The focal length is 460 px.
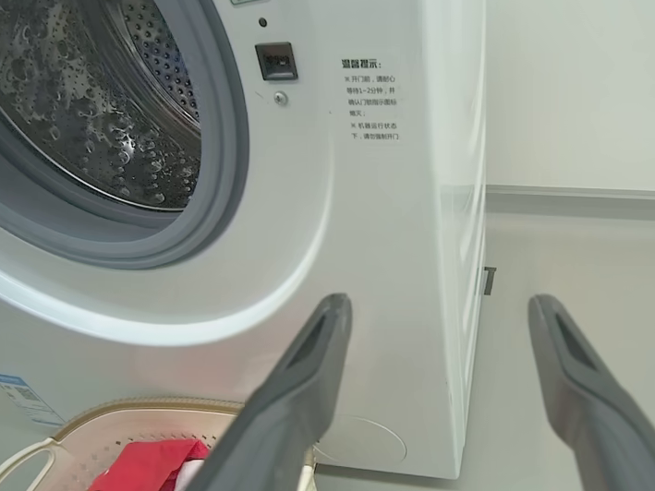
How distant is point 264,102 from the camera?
10.91 inches

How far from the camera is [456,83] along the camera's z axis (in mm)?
286

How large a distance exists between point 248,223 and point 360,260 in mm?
88

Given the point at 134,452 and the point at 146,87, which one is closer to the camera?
the point at 134,452

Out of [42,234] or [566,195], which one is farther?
[566,195]

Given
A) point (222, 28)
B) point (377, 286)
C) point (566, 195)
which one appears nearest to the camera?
point (222, 28)

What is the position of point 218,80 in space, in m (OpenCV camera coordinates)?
(-0.060, -0.092, 0.275)

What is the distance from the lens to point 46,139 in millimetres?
494

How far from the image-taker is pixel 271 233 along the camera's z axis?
1.094 feet

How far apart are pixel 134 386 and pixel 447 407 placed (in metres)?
0.313

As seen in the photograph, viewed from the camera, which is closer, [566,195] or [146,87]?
[146,87]

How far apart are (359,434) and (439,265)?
226 mm

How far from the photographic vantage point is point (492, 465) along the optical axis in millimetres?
466

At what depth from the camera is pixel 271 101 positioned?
0.901ft

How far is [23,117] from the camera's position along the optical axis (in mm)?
481

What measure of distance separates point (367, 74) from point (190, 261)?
220mm

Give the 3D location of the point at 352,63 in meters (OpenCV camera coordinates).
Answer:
(0.012, -0.089, 0.228)

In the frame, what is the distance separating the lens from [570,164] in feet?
2.528

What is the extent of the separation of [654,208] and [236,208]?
862 mm

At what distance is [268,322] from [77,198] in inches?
8.82

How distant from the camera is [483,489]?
44.6 cm

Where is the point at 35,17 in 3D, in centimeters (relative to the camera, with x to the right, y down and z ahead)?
(-31.6, -24.9, 56.1)

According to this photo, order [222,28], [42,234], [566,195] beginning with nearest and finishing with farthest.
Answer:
[222,28] → [42,234] → [566,195]
